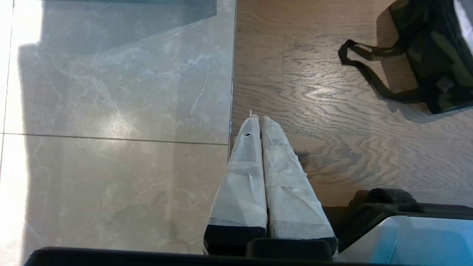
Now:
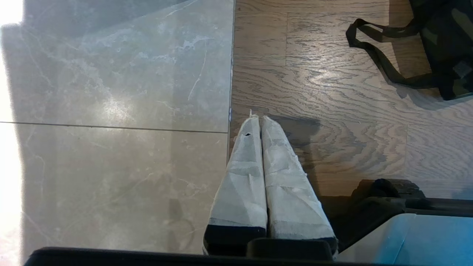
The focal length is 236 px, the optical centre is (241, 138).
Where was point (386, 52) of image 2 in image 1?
[375, 69]
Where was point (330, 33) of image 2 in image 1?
[323, 52]
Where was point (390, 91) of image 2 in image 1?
[381, 105]
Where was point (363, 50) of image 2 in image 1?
[355, 68]
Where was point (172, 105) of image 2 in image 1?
[175, 118]
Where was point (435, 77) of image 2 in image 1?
[421, 92]
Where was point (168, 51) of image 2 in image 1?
[173, 68]
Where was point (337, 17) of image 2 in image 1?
[329, 38]
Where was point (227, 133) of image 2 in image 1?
[227, 145]
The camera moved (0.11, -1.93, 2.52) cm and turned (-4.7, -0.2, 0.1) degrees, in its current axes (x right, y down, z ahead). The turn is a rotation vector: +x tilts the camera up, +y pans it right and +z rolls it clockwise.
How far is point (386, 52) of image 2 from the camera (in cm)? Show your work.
Match in image 1: (375, 69)
Lens distortion: small
With the camera's turn undone = (375, 69) rotated by (4.7, 0.2, -0.1) degrees = (380, 47)
Shift in x = 380 - 386 = -6 px, too small to triangulate
Estimated depth: about 54.8 cm
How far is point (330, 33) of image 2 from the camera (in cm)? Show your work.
Match in image 1: (323, 52)
Lens distortion: small
With the camera's turn undone = (323, 52) rotated by (4.7, 0.2, -0.1) degrees = (327, 29)
Shift in y = 29 - 33 = -4 px, too small to triangulate
Estimated depth: about 54.8 cm
